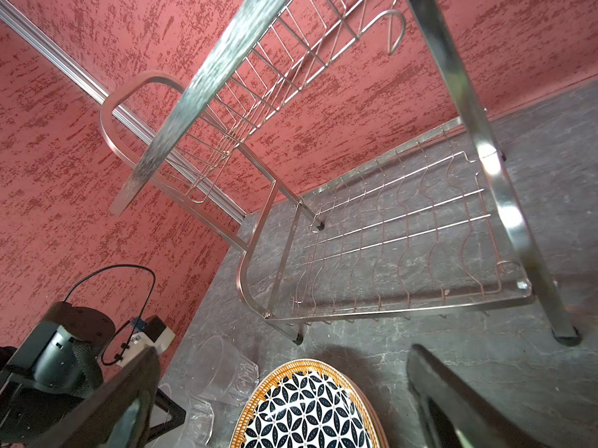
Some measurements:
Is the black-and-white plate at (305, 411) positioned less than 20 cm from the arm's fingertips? No.
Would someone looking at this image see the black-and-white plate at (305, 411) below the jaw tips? Yes.
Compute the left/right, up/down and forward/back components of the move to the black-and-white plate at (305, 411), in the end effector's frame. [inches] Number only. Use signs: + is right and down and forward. [1.4, 10.2, 4.7]
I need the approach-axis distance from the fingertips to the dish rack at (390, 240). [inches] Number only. 11.2
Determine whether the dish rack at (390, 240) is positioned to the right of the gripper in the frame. Yes.
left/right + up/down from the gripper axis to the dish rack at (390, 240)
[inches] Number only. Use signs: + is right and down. [7.3, 5.0]
